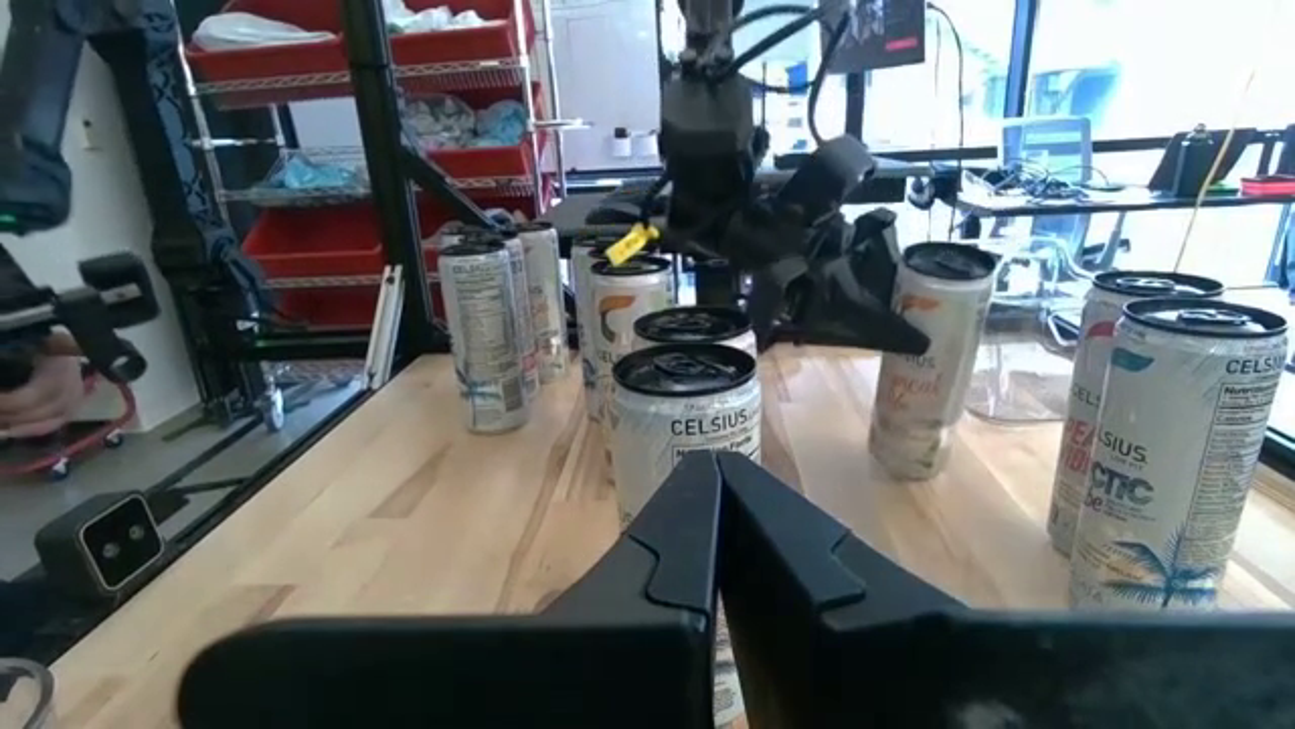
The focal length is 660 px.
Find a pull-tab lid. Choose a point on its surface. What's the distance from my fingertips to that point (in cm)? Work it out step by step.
Where the fingertips would meet: at (725, 481), depth: about 10.9 cm
Pull-tab lid: at (672, 371), depth: about 23.5 cm
Ahead = object depth - fingertip depth = 23.5 - 10.9 = 12.6 cm
Right of the fingertips: about -0.6 cm
Down from the fingertips: about -1.7 cm
Total distance = sqrt(ahead^2 + right^2 + down^2) = sqrt(12.6^2 + (-0.6)^2 + (-1.7)^2) = 12.7 cm
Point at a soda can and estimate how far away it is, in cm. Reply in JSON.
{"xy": [945, 270], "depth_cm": 39.5}
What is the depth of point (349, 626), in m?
0.04
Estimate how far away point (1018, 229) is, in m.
3.10
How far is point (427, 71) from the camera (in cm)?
253.9
